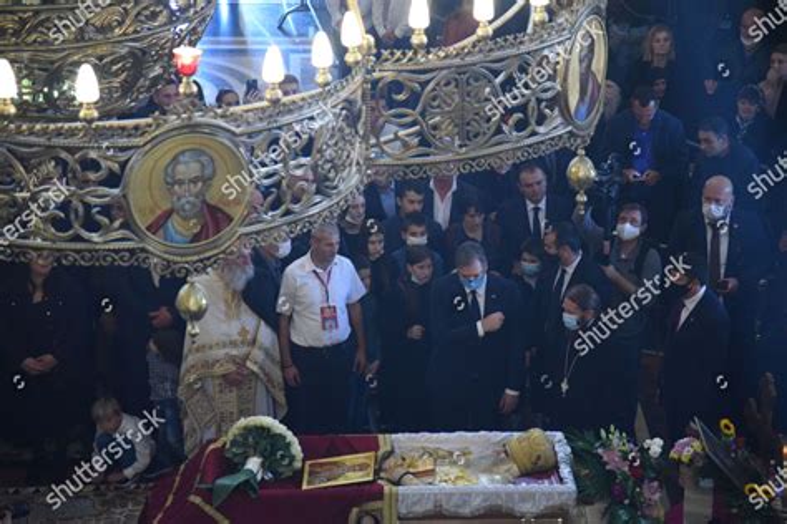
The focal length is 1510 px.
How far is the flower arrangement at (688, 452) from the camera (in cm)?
907.8
